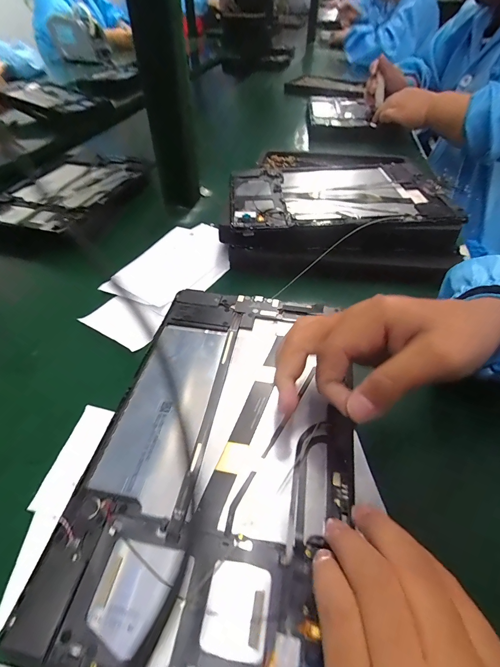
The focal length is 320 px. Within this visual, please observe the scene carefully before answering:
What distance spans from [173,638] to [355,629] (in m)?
0.084

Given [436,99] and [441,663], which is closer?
[441,663]

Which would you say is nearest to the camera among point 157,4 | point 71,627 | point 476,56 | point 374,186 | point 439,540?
point 71,627

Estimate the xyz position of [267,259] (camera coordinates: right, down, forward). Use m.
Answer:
(0.019, -0.080, 0.345)

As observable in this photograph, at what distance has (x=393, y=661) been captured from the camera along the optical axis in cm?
9.7

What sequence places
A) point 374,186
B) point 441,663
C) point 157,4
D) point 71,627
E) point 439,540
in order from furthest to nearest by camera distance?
point 374,186
point 157,4
point 439,540
point 71,627
point 441,663

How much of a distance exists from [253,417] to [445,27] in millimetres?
1150

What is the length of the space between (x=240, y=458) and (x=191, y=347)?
0.096 m

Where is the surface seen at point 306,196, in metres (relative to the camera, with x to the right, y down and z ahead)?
(0.066, -0.158, 0.372)

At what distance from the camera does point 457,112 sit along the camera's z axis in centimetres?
55.6

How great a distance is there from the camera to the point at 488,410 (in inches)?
9.70

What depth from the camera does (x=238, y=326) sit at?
262mm

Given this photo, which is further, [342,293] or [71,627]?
[342,293]

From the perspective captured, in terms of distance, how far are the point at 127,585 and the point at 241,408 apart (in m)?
0.107

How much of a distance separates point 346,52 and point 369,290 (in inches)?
56.27

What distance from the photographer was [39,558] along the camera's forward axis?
0.160 metres

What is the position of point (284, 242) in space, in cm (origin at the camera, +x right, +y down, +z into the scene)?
(3.5, -9.4, 33.1)

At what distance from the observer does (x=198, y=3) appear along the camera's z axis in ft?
6.393

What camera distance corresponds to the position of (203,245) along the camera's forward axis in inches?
15.55

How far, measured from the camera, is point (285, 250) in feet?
1.102

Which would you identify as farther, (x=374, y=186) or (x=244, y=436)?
(x=374, y=186)

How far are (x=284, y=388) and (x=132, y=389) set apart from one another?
0.112 m

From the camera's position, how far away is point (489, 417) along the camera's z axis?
0.800 ft
